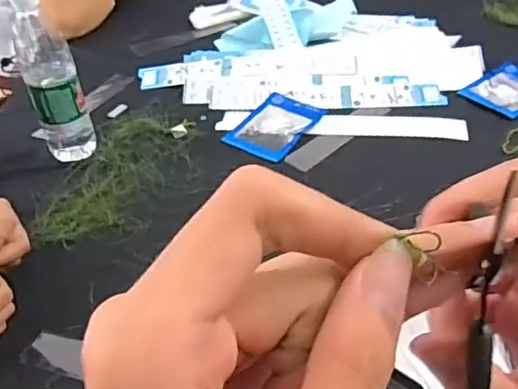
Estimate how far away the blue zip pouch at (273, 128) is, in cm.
84.1
